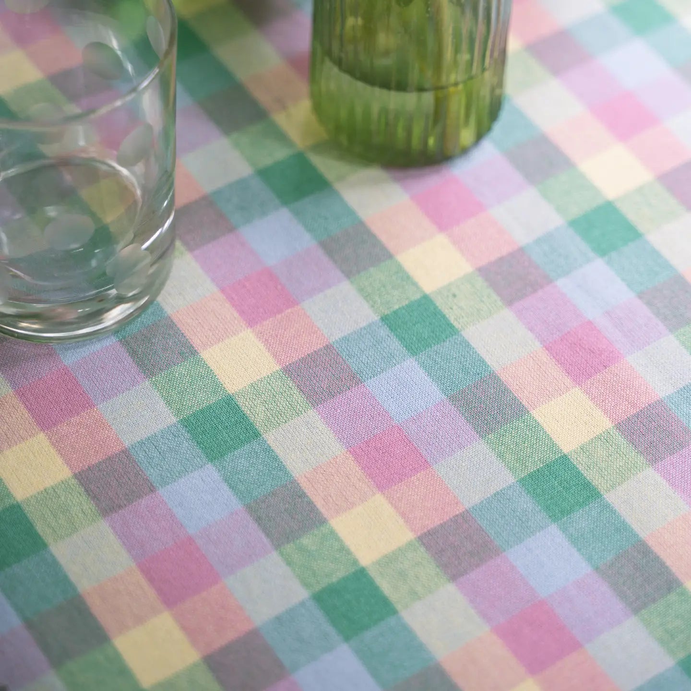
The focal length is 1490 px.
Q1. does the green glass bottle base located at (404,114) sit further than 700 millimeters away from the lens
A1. No.

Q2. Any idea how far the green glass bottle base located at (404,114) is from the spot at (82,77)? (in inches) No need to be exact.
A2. 4 inches.

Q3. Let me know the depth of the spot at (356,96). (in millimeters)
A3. 518 millimeters.

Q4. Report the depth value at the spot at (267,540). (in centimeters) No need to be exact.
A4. 45 centimeters.

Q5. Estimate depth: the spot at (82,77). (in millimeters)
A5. 504 millimeters.

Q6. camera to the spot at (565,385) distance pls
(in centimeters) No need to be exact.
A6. 48 centimeters.

